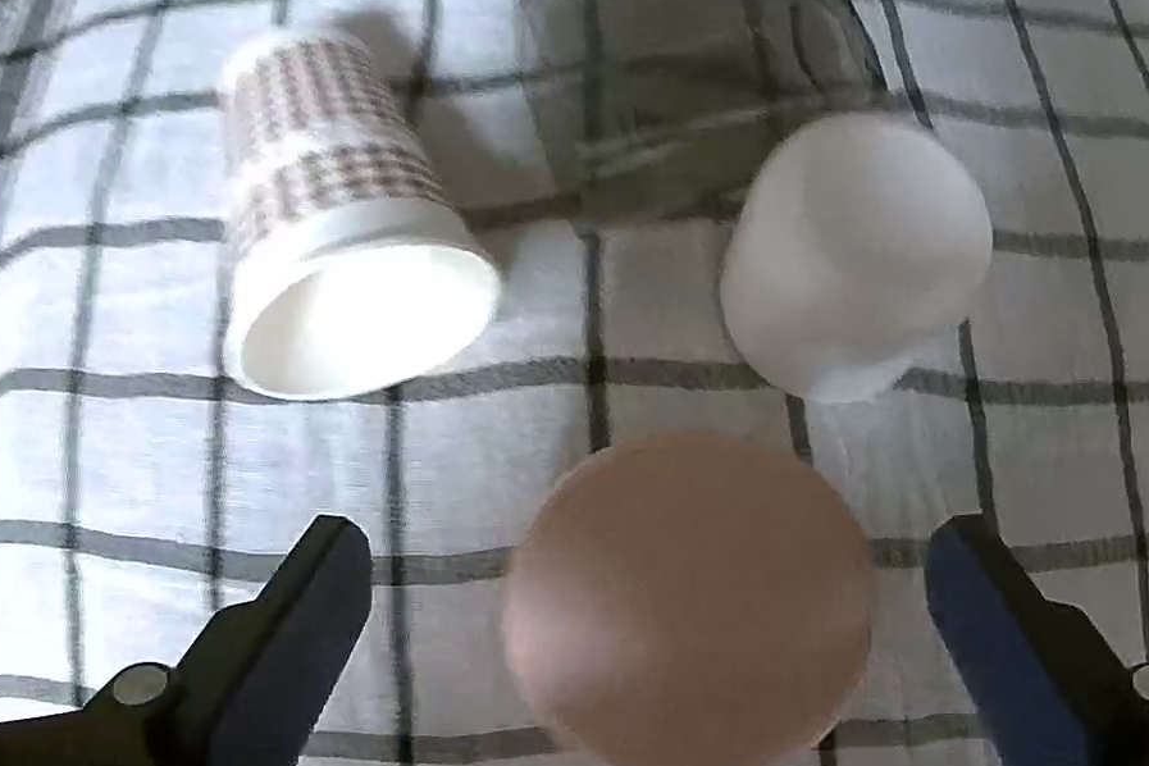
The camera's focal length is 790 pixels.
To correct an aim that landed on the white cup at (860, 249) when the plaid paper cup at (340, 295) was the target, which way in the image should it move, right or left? left
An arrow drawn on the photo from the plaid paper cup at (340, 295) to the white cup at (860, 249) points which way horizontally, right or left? right
